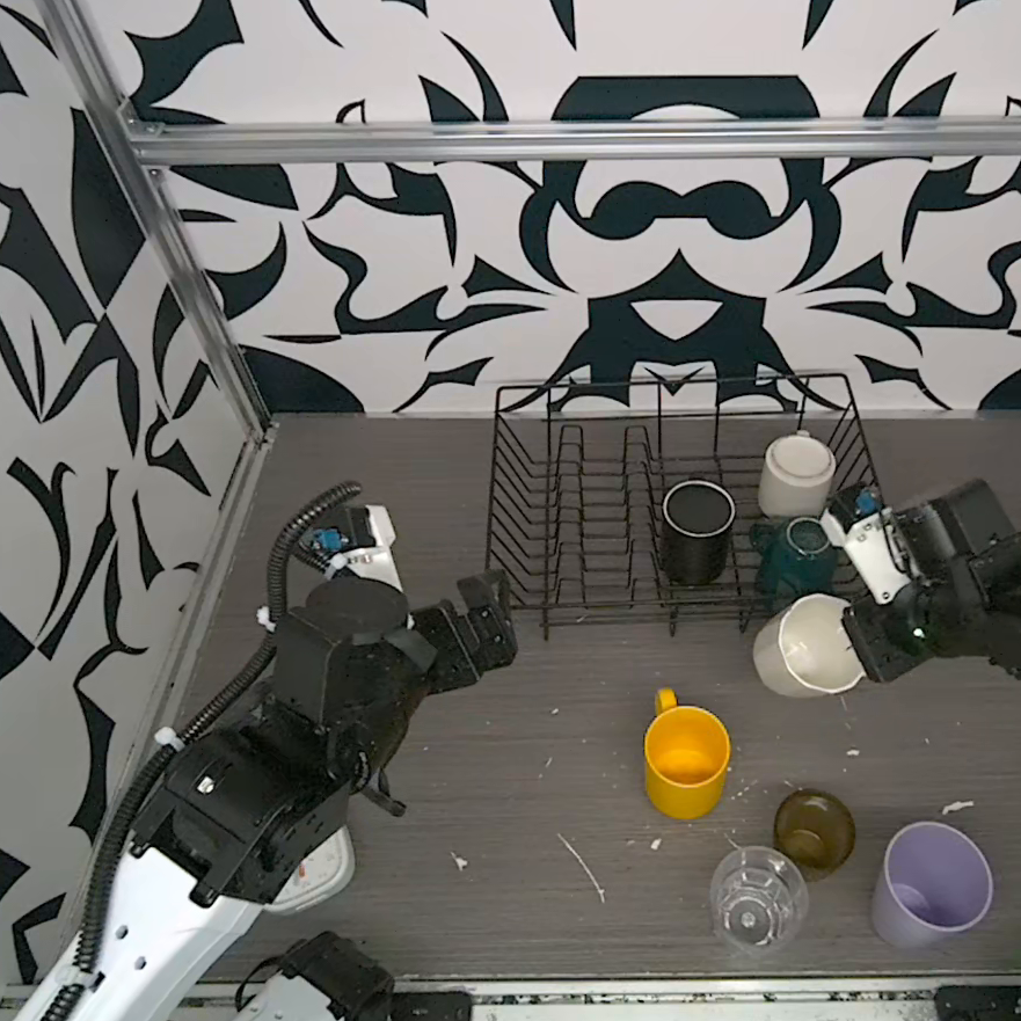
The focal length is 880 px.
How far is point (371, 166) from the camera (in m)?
0.991
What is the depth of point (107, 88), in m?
0.905
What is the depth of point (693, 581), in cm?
103.2
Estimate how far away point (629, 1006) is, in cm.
78.5
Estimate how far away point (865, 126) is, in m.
0.969
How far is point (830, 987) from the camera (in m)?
0.786
